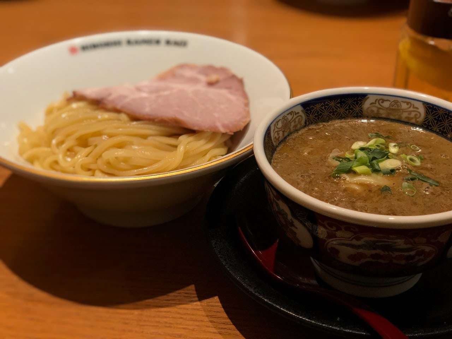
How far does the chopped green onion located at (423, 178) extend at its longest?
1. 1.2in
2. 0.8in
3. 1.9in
2.
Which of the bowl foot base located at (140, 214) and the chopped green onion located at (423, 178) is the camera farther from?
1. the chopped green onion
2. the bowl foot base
2.
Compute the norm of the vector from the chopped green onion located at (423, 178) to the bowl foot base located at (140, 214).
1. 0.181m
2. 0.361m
1.
